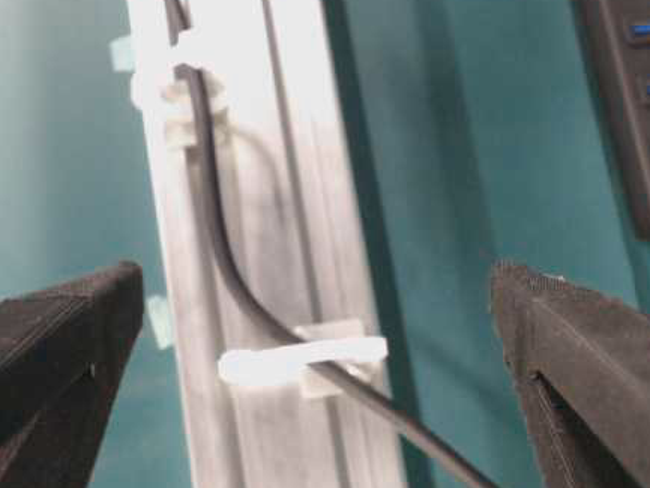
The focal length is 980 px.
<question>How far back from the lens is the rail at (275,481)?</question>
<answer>27.4 centimetres.</answer>
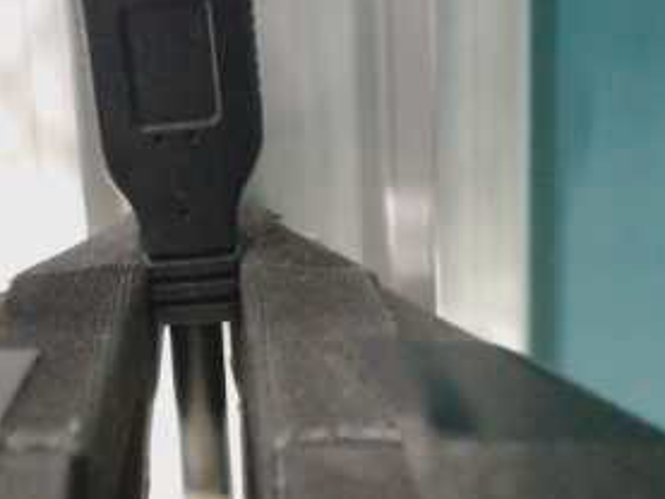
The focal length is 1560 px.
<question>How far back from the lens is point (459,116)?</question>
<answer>17.4 centimetres.</answer>
